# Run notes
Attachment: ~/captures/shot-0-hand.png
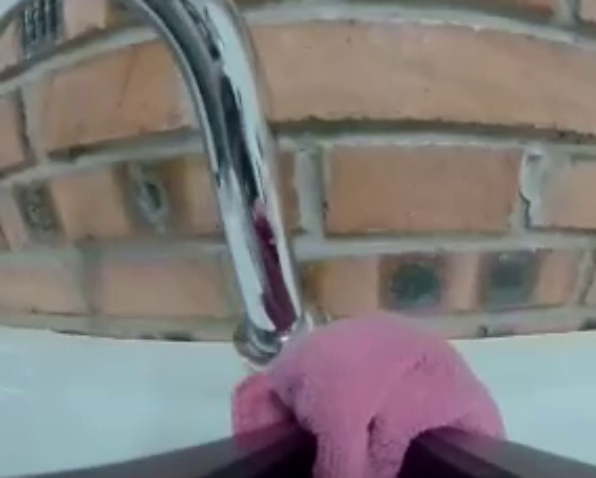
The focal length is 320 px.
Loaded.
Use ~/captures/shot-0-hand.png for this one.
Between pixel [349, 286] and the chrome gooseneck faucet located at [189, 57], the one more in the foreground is the chrome gooseneck faucet located at [189, 57].
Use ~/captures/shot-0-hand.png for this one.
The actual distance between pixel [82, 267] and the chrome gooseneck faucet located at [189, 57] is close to 20.0 centimetres.
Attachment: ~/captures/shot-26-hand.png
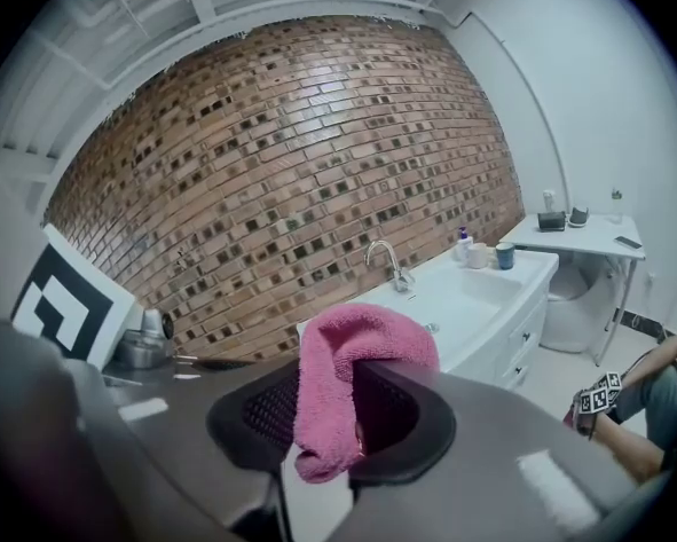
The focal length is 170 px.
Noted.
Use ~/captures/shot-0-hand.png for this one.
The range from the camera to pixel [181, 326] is 22.7 centimetres.
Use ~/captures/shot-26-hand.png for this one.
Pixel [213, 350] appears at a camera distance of 68.9 centimetres.
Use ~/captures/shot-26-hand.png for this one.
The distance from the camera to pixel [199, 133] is 49.2 centimetres.
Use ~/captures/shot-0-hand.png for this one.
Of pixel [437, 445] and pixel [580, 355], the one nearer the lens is pixel [437, 445].
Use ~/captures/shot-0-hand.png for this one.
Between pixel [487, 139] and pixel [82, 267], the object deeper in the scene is pixel [82, 267].
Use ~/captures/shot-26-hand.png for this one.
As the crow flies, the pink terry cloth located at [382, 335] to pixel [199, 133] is 96.1 centimetres.
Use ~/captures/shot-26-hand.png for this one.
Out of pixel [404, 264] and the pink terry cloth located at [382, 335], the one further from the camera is pixel [404, 264].
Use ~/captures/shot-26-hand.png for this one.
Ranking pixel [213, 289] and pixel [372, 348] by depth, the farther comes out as pixel [213, 289].
